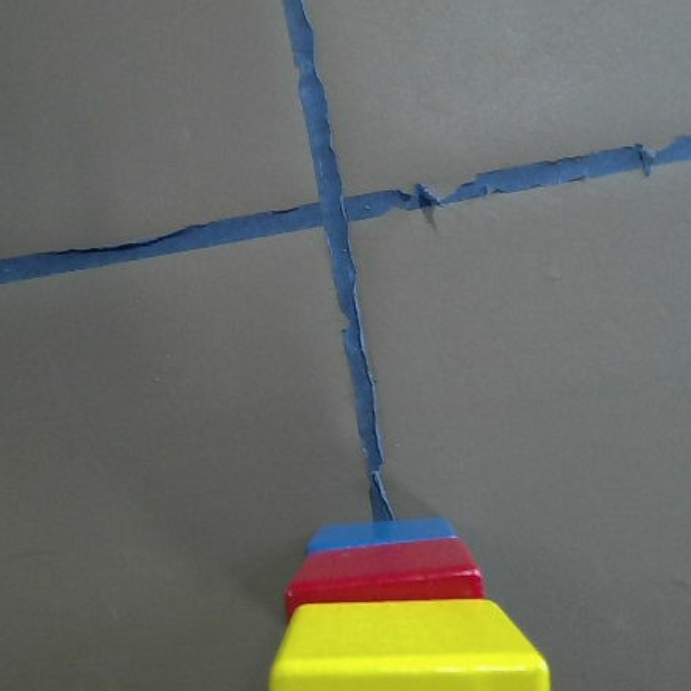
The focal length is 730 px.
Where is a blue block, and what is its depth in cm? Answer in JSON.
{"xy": [403, 531], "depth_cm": 25.7}
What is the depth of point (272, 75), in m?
0.295
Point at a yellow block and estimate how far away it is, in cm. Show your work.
Location: (412, 671)
Opposite edges: (272, 672), (548, 672)
Span in pixels = 548 - 272 = 276 px
Real span ≈ 5.2 cm
Depth = focal length * real span / span in pixels = 730 * 5.2 / 276 = 13.8 cm
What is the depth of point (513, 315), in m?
0.285
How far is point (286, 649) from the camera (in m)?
0.146
